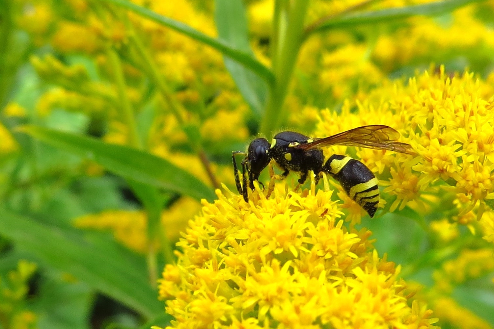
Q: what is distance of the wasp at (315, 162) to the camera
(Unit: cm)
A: Roughly 6.5 centimeters
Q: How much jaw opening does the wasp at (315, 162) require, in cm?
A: Roughly 0.3 centimeters
